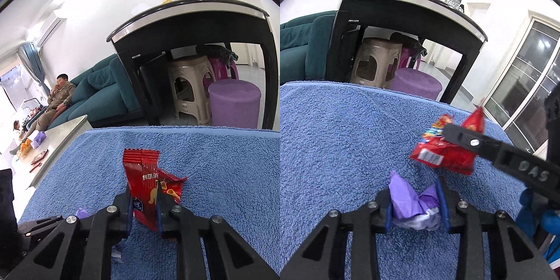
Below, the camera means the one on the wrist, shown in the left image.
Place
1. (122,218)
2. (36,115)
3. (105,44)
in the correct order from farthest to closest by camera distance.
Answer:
(36,115), (105,44), (122,218)

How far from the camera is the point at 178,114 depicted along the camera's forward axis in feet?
3.39

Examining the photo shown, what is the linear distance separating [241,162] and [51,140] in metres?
0.99

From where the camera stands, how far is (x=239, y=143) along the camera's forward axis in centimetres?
14.7

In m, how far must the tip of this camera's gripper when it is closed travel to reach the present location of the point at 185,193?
0.05

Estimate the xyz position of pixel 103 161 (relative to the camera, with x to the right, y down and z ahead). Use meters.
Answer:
(-0.067, 0.040, 0.236)

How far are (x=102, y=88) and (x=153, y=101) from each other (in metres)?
0.98

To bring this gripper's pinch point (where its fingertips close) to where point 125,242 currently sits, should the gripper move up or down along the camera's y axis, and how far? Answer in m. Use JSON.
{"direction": "down", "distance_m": 0.064}

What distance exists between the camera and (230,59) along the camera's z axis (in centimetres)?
71.5

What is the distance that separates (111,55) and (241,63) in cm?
260.9

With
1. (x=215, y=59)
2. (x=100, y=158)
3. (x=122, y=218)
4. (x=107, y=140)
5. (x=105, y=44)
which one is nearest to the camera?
(x=122, y=218)

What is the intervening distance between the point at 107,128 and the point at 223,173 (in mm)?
281

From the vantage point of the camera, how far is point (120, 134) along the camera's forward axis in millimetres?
285

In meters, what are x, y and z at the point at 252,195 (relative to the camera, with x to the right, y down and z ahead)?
(0.119, 0.056, 0.092)

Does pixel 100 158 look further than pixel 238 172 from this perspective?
Yes

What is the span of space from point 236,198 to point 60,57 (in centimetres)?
281.8

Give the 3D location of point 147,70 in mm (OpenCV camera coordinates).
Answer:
(41, -422, 723)

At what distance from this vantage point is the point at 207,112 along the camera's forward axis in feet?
2.75

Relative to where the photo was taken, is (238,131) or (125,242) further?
(238,131)

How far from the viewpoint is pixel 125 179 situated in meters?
0.18

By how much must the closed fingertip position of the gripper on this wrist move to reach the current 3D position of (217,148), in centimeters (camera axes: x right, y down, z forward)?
(10.1, -3.5, 3.3)

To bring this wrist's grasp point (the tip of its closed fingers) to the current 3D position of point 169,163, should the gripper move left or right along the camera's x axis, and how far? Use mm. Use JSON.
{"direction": "right", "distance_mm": 35}

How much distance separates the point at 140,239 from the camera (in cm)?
10.9

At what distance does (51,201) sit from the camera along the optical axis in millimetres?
207

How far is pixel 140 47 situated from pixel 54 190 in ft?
1.98

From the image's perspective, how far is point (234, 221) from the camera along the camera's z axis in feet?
0.28

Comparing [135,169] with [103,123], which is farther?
[103,123]
